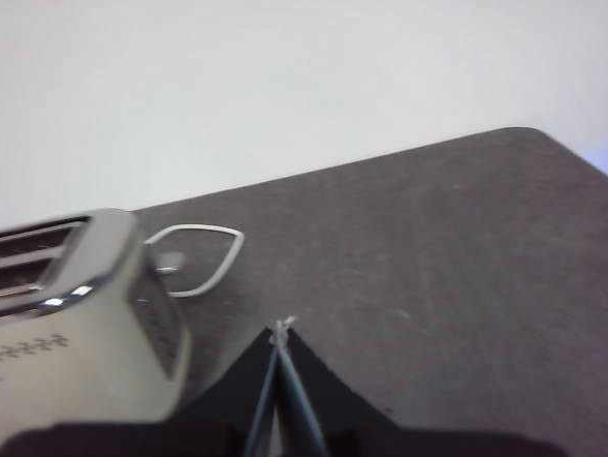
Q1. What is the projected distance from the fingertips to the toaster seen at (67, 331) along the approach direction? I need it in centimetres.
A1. 18.5 centimetres

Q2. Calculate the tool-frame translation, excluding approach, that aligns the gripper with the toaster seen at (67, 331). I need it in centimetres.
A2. left 16.1 centimetres and down 11.1 centimetres

